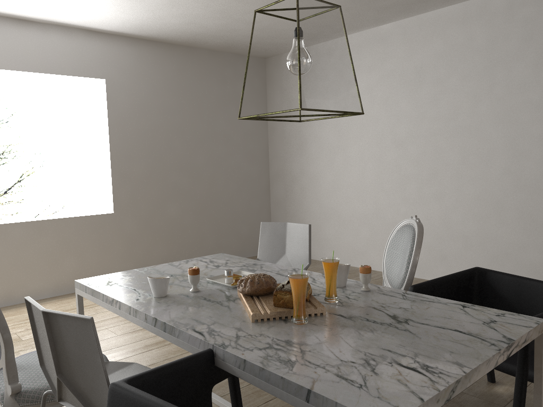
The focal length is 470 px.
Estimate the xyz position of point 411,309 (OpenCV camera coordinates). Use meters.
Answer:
(0.49, 0.37, 1.65)

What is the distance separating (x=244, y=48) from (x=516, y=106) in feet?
9.29

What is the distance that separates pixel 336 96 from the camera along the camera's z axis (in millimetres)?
1510

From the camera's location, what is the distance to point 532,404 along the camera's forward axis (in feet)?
6.88

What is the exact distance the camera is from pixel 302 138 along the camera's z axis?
5340 millimetres

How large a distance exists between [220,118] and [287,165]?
95cm

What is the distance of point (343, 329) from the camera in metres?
1.48

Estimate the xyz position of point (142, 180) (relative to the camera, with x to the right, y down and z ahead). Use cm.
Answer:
(-129, -22, 469)

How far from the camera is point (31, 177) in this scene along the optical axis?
439cm

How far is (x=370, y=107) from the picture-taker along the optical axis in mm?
4615

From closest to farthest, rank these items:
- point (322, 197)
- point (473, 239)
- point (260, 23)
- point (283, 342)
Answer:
point (283, 342) < point (473, 239) < point (260, 23) < point (322, 197)

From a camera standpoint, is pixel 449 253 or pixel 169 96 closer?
pixel 449 253

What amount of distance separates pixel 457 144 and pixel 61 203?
3706 millimetres

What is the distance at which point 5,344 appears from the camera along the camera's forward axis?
5.03 feet

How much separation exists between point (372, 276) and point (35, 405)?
341cm

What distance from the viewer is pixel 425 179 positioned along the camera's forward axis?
167 inches

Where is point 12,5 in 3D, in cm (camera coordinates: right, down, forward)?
(-197, -151, 357)

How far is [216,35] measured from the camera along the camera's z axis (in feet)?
15.1

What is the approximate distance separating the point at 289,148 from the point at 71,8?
2.70 m

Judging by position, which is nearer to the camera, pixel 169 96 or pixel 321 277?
pixel 321 277

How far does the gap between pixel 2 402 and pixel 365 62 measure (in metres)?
4.10

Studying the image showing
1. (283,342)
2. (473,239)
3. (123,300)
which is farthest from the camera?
(473,239)

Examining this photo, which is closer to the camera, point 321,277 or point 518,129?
point 321,277
